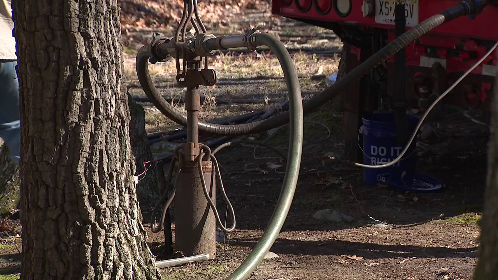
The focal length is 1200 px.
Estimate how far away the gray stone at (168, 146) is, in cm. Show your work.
Edges: (150, 147), (182, 143)
Real size ≈ 31.1 cm
Apparent size = sqrt((182 - 150)^2 + (147 - 143)^2) = 32 px
Distance = focal length * real size / apparent size = 1200 * 31.1 / 32 = 1166.2 cm
